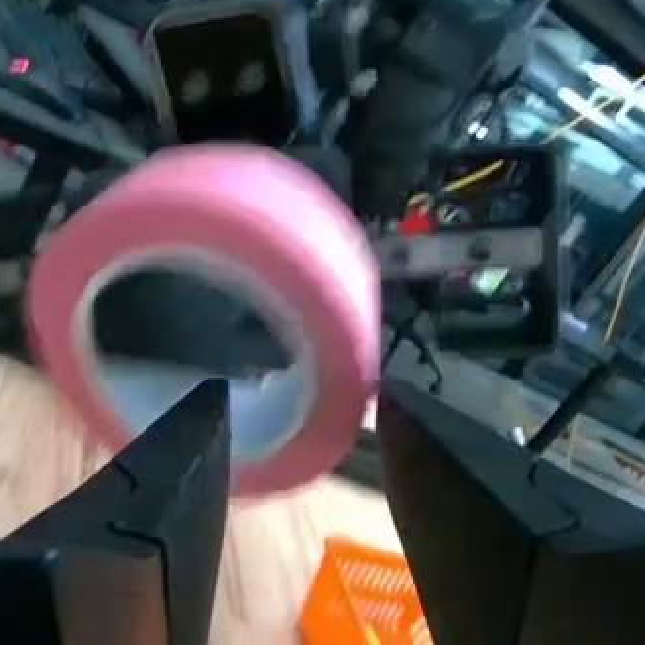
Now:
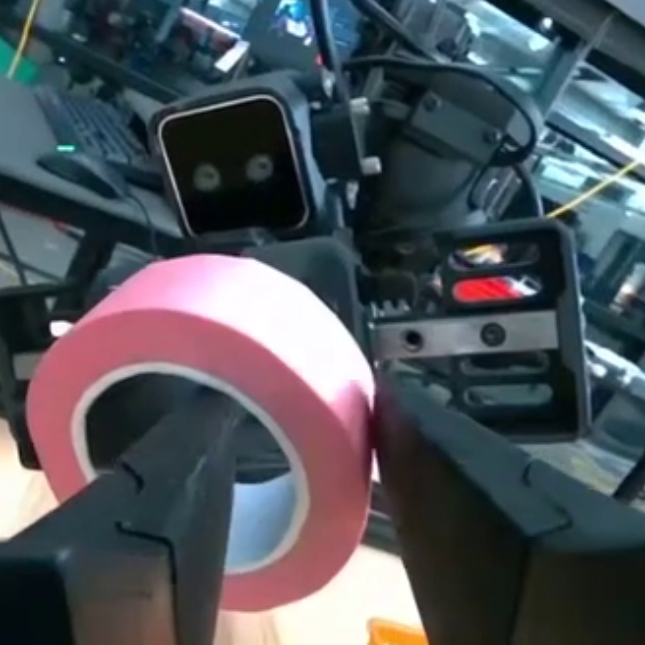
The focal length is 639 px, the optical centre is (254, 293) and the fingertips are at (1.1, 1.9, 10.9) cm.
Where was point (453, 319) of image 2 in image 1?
[440, 235]
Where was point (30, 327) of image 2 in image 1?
[1, 238]
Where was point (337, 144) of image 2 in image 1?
[328, 61]
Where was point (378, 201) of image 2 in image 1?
[363, 123]
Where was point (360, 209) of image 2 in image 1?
[348, 128]
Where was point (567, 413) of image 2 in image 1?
[539, 329]
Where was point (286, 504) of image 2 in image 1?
[292, 395]
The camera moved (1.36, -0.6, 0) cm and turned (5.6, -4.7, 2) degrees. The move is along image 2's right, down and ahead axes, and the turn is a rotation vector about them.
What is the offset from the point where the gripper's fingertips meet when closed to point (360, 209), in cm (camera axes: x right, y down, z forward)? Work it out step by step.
Match in image 1: (348, 128)
Lens distortion: small
Corrected for the turn = (348, 128) rotated by (-5.6, 4.7, -2) degrees = (395, 187)
Shift in x = 395 - 360 = 35 px
Pixels from centre = 395 - 254 = 141 px
Depth = (focal length · move right - pixels from centre · move ahead) / shift = (639 · 1.36 - 141 · 0) / 35 = (869.04 - 0) / 35 = 869.04 / 35 = 24.8 cm
Right of the camera = (x - centre x) · depth / focal length = (360 - 254) · 24.8 / 639 = 4.1 cm
Down from the camera = (y - centre y) · depth / focal length = (209 - 293) · 24.8 / 639 = -3.3 cm
From the fingertips = (right, down, depth) - fingertips = (4.1, -3.3, 24.8) - (1.1, 1.9, 10.9) = (3.0, -5.2, 13.9) cm
Between the fingers? no
